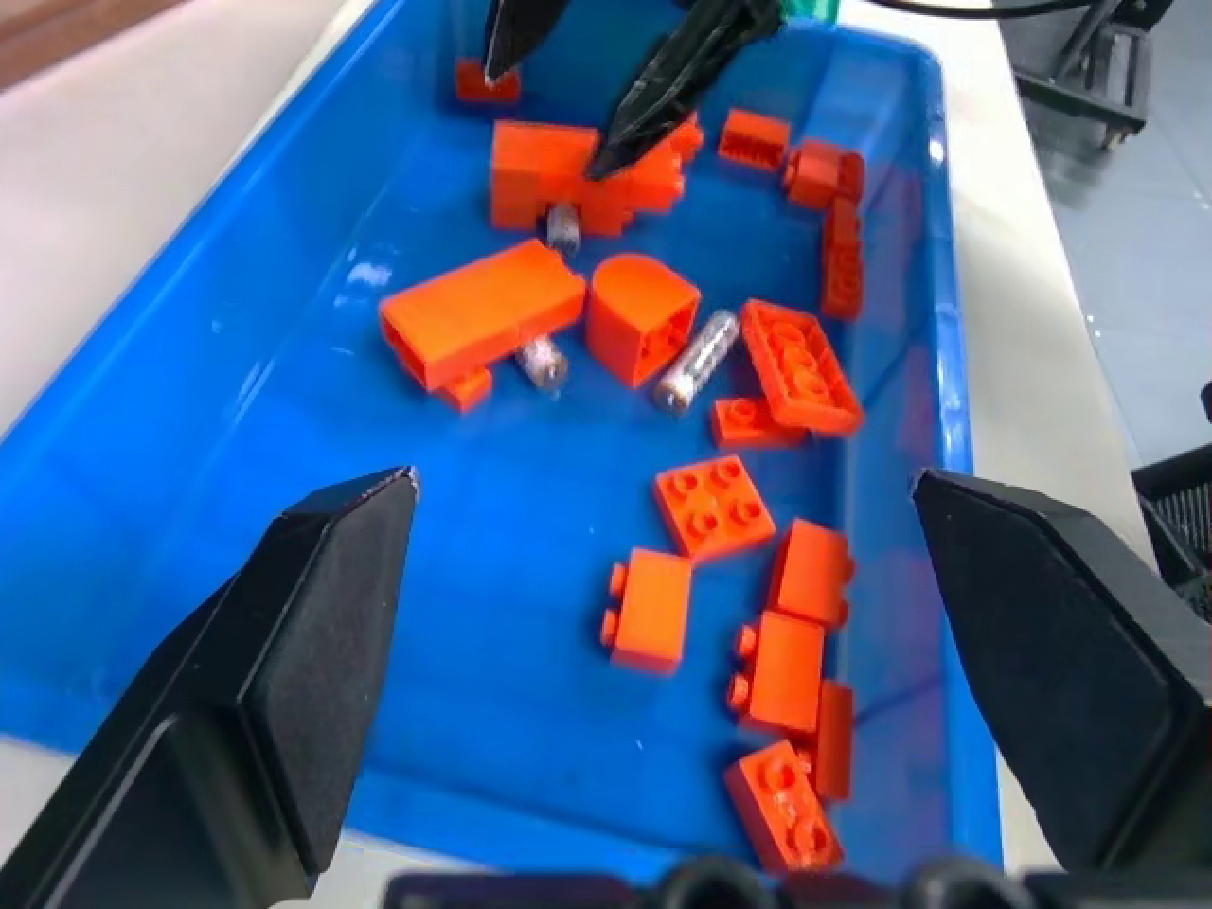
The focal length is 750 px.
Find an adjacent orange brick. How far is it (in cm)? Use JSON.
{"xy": [646, 629], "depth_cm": 20.1}
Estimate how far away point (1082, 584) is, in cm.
6.8
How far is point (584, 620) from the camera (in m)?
0.213
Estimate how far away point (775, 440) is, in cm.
25.1
